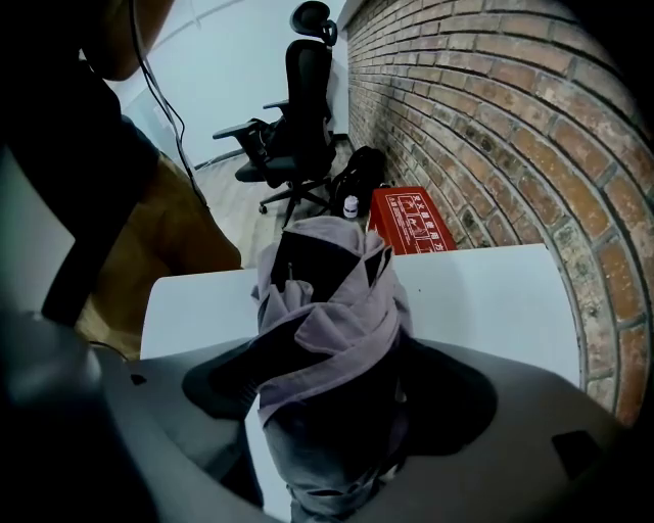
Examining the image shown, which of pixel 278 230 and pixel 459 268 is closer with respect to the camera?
pixel 459 268

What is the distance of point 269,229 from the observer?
114.7 cm

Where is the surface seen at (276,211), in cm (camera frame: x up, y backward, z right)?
(42.6, -122.4, -43.8)

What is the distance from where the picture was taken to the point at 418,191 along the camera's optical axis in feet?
1.54

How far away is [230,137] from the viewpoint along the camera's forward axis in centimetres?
161.3

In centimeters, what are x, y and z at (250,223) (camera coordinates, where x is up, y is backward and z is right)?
(33.2, -119.6, -65.3)

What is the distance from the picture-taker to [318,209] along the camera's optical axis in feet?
3.91

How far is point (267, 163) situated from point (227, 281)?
0.93 metres

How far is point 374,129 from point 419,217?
863 millimetres

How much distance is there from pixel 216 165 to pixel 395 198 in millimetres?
2694

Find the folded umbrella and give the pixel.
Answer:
(327,307)

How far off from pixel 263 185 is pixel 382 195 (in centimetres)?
139.9

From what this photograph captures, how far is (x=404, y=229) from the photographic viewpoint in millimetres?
404

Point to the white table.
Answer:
(481, 297)

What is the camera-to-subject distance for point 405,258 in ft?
0.40

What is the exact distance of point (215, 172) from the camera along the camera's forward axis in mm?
1738

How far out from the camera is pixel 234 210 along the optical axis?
1291mm

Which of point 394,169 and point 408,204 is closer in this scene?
point 408,204

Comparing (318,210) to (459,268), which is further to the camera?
(318,210)
